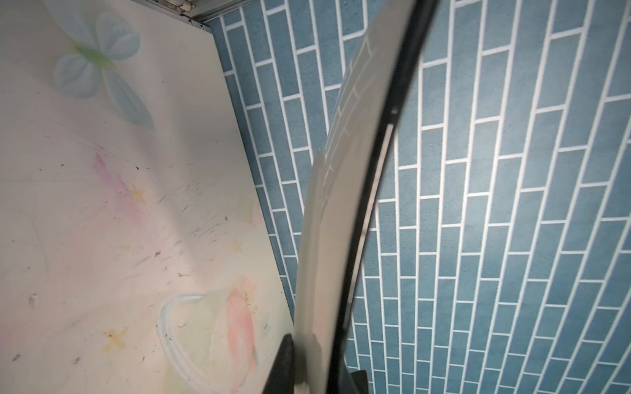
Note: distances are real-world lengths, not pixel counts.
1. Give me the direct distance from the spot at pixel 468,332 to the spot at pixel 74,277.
In the real scene, the spot at pixel 468,332 and the spot at pixel 74,277 are separated by 73.4 cm, point to point.
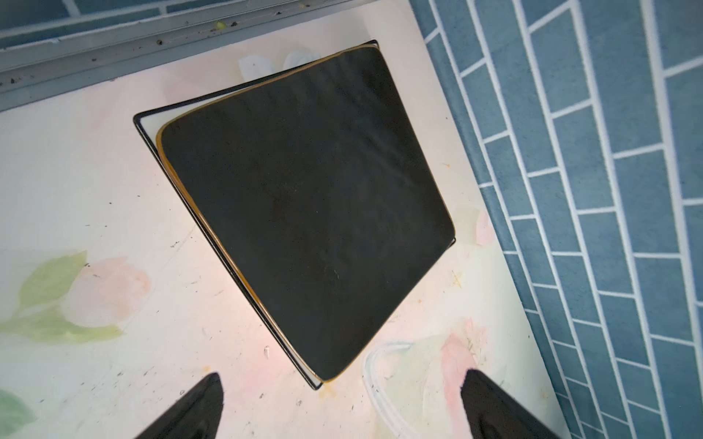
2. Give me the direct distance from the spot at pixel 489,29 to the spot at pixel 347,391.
In the real scene, the spot at pixel 489,29 and the spot at pixel 347,391 are separated by 41.6 cm, point to point.
